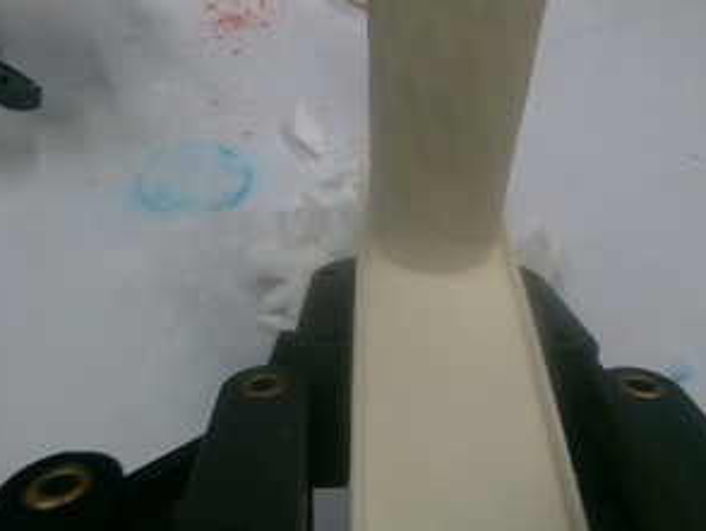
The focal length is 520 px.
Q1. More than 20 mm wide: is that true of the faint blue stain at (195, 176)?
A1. Yes.

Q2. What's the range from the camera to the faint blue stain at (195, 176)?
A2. 0.227 m.

